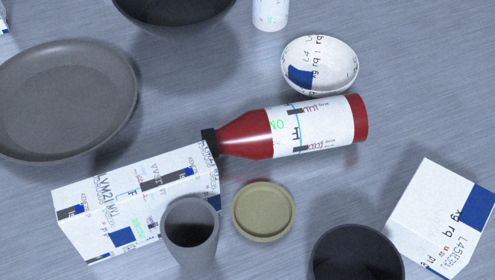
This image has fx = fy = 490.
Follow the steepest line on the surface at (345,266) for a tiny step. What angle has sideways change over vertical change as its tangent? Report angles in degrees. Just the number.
90
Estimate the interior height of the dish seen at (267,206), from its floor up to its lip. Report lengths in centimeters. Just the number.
0.7
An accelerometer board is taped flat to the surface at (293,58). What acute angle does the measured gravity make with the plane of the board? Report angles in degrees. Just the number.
43
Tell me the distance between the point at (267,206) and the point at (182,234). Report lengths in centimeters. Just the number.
9.1
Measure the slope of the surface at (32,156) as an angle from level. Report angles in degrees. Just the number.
27
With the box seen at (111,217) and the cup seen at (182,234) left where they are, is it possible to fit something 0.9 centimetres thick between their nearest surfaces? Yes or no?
No.
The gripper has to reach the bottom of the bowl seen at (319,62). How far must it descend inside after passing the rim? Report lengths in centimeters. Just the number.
2.7
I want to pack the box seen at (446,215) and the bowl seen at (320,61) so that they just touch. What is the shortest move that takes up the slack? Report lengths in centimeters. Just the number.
11.7
